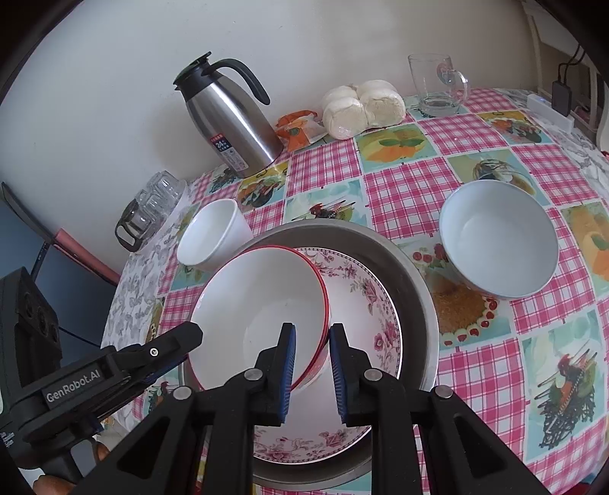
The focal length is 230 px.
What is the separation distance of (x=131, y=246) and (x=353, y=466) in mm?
714

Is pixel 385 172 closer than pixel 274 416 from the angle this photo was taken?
No

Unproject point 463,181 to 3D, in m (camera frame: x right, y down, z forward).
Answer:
(0.189, -0.106, 0.226)

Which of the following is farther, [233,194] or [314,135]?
[233,194]

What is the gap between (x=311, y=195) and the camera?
327 mm

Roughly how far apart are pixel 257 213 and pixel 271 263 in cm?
23.1

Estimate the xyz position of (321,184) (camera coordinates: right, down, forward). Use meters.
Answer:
(0.018, -0.123, 0.329)

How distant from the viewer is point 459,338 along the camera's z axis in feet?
0.527

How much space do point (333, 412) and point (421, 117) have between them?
46.0 cm

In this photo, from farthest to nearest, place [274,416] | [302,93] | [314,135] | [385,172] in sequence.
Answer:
[302,93] > [314,135] > [385,172] > [274,416]

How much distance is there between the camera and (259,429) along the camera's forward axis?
6.05 inches

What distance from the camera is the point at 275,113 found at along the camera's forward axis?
1.540 feet

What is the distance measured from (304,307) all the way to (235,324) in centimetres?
5.9

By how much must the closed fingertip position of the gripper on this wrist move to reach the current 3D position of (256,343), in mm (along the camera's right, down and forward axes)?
(-42, 22, 43)

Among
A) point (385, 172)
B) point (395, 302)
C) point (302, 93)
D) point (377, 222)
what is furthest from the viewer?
point (302, 93)

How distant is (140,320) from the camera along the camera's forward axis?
0.391 metres

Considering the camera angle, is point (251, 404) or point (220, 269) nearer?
point (251, 404)

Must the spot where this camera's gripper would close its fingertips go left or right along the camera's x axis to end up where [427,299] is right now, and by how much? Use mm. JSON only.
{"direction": "right", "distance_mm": 76}

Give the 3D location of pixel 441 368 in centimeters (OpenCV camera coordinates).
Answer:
(10.8, 8.2, 15.7)

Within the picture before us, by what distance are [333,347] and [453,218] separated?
153 millimetres

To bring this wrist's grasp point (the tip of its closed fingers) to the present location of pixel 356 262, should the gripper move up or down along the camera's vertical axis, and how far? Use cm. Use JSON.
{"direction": "up", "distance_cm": 4.1}

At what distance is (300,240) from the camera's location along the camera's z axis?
224 mm

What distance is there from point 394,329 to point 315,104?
1.722 ft

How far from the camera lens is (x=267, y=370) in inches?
3.27

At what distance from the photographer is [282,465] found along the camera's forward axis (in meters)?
0.117

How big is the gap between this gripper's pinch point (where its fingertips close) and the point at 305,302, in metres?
0.033

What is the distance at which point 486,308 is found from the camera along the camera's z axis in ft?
0.526
